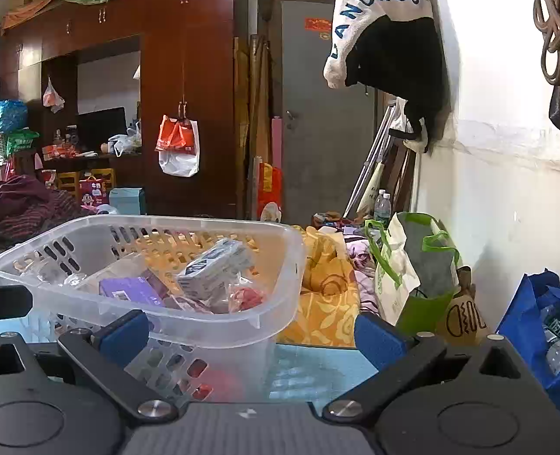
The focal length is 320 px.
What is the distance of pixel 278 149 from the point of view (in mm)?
2645

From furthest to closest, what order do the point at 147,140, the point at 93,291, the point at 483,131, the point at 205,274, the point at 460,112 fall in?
the point at 147,140
the point at 460,112
the point at 483,131
the point at 205,274
the point at 93,291

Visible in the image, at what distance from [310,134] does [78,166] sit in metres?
2.077

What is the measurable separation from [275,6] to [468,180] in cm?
236.9

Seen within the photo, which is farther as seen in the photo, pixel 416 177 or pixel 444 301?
pixel 416 177

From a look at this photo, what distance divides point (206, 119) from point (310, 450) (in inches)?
97.13

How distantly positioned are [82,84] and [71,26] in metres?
0.720

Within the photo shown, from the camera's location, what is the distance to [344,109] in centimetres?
249.3

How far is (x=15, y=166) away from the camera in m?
2.184

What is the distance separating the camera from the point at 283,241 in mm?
319

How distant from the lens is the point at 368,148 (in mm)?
2577

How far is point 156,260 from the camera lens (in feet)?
1.184

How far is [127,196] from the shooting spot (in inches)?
93.53

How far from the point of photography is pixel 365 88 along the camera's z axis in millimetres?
2426

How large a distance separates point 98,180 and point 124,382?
2.737 meters

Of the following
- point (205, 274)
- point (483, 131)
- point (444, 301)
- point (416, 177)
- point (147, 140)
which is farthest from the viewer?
point (147, 140)

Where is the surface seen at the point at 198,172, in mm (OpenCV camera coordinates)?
(-621, -426, 2411)

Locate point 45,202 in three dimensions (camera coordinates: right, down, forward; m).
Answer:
(-1.075, -0.124, 1.211)

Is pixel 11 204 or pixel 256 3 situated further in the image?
pixel 256 3

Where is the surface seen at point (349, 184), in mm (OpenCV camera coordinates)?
(581, -358, 2656)

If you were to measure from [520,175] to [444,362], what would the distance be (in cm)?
78.6

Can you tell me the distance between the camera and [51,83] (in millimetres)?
2376

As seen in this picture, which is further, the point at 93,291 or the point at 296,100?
the point at 296,100
